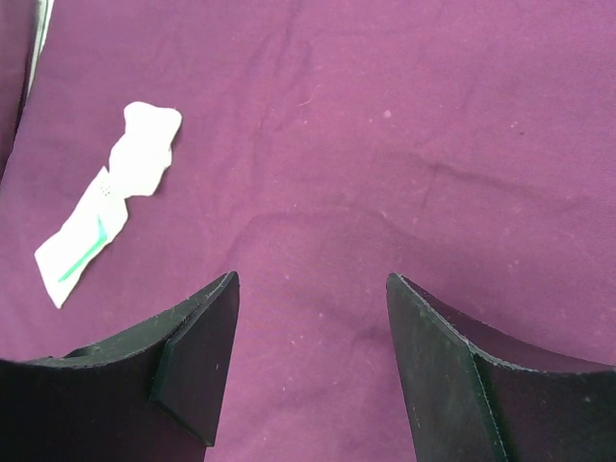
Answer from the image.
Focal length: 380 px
What distance is the point at (113, 297) from the camera at?
(A) 486 millimeters
(B) 307 millimeters
(C) 769 millimeters
(B) 307 millimeters
Which is more close to camera, the point at (219, 243) or the point at (410, 48)?
(A) the point at (219, 243)
(B) the point at (410, 48)
(B) the point at (410, 48)
Say whether the point at (403, 445) is located less than 290 millimeters from the camera that shot this.
(A) Yes
(B) No
(A) Yes
So how far is the point at (258, 385) from the point at (219, 243)?
(A) 61 millimeters
(B) 38 millimeters
(C) 155 millimeters
(D) 97 millimeters
(D) 97 millimeters
